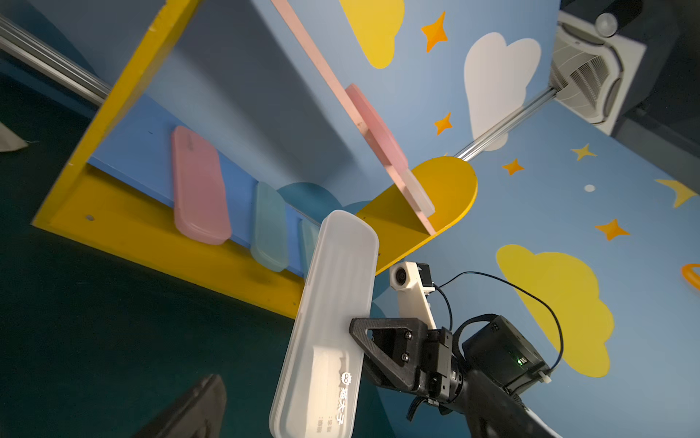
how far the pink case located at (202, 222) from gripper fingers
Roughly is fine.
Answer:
318 millimetres
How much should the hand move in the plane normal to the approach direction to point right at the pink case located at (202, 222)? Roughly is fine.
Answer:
195 millimetres left; 46 millimetres down
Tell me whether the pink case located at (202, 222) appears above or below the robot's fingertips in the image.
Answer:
above
